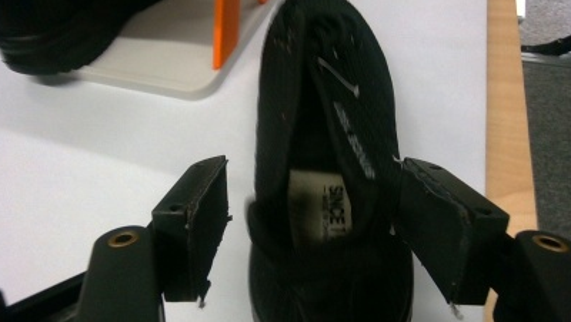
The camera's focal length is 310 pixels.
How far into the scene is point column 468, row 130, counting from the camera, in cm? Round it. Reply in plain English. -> The camera sees point column 468, row 130 at a depth of 23 cm.
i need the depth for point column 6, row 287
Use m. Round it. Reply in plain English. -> Point column 6, row 287 is at a depth of 0.20 m.
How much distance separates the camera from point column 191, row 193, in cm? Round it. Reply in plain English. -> The distance between the lens and point column 191, row 193 is 8 cm.
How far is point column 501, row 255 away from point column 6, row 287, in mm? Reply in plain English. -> The direct distance between point column 501, row 255 and point column 6, row 287 works out to 270 mm.
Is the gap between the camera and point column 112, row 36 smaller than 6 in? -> no
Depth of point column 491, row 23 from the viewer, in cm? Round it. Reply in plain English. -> From the lens, point column 491, row 23 is about 31 cm away.
